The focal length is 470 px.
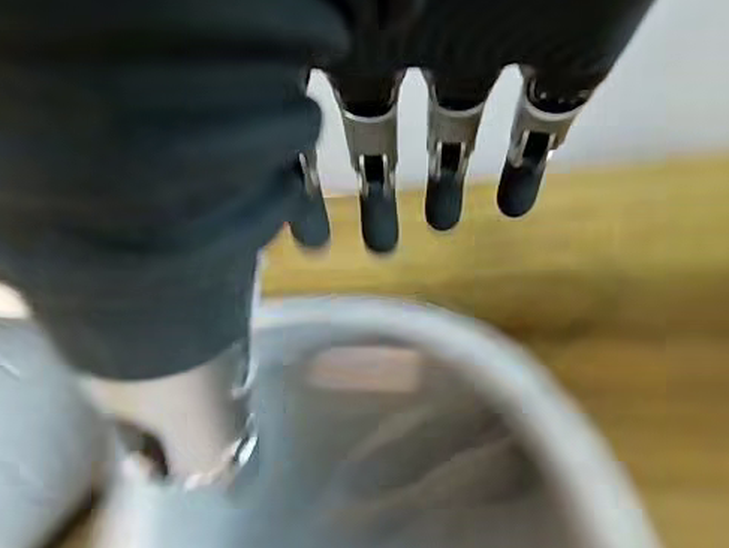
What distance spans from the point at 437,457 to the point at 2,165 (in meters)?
0.130

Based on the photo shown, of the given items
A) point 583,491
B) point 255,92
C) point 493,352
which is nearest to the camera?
point 255,92

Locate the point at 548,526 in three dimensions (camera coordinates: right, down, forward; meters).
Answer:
(0.048, 0.065, 0.117)

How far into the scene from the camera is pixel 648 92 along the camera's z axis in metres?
0.169

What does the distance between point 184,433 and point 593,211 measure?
0.550 feet

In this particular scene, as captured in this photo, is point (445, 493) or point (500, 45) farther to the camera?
point (445, 493)

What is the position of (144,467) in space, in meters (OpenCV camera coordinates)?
(-0.038, 0.033, 0.077)

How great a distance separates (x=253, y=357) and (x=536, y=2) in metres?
0.141

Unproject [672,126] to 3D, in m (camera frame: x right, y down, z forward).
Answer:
(0.108, -0.051, 0.172)

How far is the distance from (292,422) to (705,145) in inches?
6.88

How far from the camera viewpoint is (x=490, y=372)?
0.146 meters

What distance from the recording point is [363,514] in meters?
0.131

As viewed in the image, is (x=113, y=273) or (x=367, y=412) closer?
(x=113, y=273)

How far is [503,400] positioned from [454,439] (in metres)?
0.020

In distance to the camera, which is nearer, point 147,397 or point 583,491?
point 147,397

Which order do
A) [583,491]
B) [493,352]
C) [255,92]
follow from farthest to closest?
1. [493,352]
2. [583,491]
3. [255,92]

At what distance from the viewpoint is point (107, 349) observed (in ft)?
0.196

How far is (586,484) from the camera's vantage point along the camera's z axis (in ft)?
0.389

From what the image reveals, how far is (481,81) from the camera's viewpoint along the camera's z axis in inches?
3.84

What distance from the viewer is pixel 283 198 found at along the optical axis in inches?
2.47

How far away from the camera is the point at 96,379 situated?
0.207 ft

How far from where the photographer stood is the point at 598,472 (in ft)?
0.397
